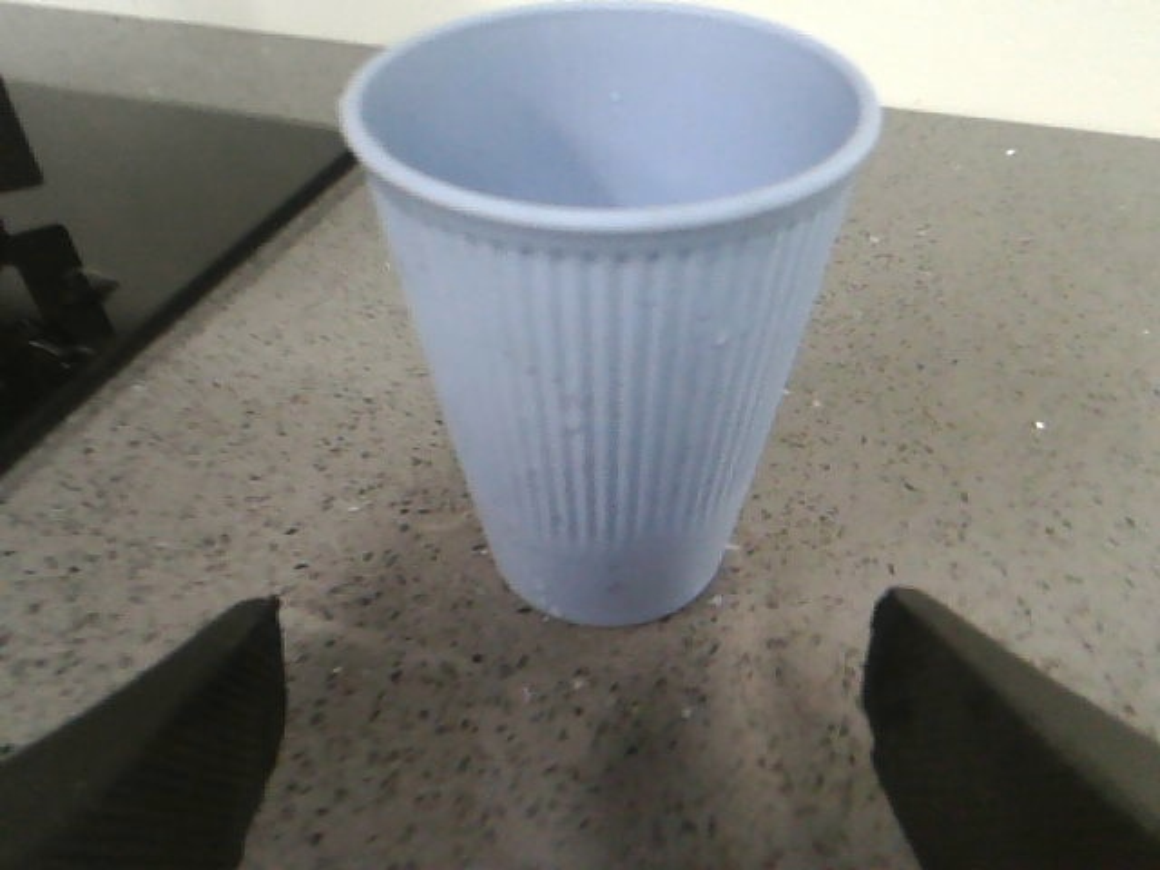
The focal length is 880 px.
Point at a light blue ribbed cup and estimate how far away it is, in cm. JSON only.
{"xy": [609, 182], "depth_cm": 16.5}
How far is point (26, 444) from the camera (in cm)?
23.2
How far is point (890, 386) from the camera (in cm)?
25.2
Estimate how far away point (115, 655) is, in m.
0.187
